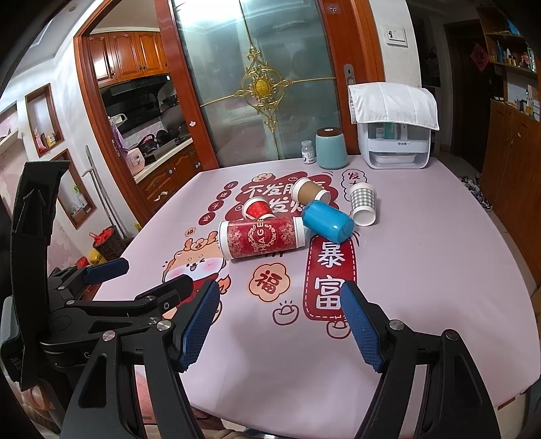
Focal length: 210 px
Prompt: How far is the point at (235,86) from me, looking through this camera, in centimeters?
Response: 72.0 cm

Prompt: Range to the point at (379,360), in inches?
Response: 2.5 in

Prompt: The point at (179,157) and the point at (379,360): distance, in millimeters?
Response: 2183 mm

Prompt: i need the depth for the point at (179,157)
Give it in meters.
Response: 1.808 m

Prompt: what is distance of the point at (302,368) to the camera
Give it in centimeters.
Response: 25.9 cm

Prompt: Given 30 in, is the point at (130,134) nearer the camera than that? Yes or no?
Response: no

